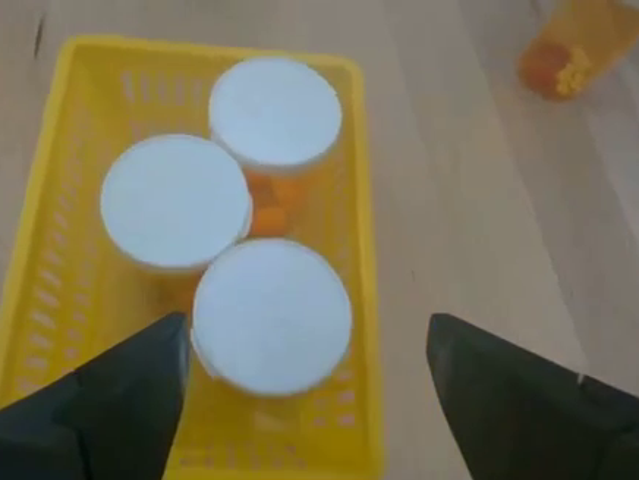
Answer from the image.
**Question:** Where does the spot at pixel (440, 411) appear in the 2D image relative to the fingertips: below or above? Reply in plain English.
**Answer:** The spot at pixel (440, 411) appears below the fingertips in the 2D image.

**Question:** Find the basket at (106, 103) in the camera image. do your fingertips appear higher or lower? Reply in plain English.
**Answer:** In the camera image, the fingertips appear lower than the basket at (106, 103).

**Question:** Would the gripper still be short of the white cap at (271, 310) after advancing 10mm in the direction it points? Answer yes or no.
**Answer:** yes

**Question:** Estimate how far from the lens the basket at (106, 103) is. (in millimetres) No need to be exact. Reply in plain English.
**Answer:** Depth: 192mm.

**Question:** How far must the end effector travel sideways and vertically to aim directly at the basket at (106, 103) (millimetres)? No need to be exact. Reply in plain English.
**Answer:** Move 74mm to the left and 50mm up to align with the basket at (106, 103).

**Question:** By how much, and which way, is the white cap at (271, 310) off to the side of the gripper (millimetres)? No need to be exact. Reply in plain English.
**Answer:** It's 8mm to the left.

